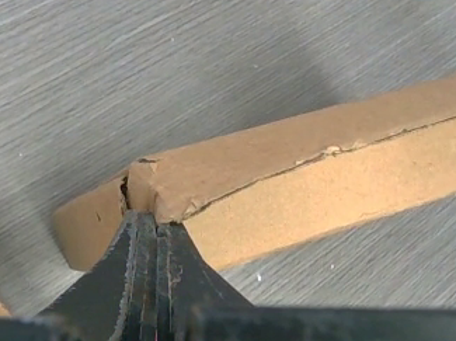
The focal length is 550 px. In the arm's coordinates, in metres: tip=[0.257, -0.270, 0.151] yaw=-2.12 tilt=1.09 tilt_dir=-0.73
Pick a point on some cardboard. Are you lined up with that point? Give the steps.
Cardboard: pixel (254, 192)
Spot straight below the gripper: (78, 244)
Error right in the picture ≈ 0.034 m
Error up in the picture ≈ 0.011 m
Picture right, in the arm's axes = (cos(yaw), sin(yaw)) = (cos(-2.12), sin(-2.12)) = (-0.522, -0.853)
Picture up, in the arm's axes = (-sin(yaw), cos(yaw)) = (0.853, -0.522)
Move = error right × picture right + error up × picture up = 0.034 × (-0.522, -0.853) + 0.011 × (0.853, -0.522) = (-0.008, -0.035) m
Goal = tip + move = (0.257, -0.270) + (-0.008, -0.035) = (0.249, -0.305) m
Length of the move = √((-0.008)² + (-0.035)²) = 0.036 m
Lined up (within 0.02 m)? 0.036 ≥ 0.02, so no
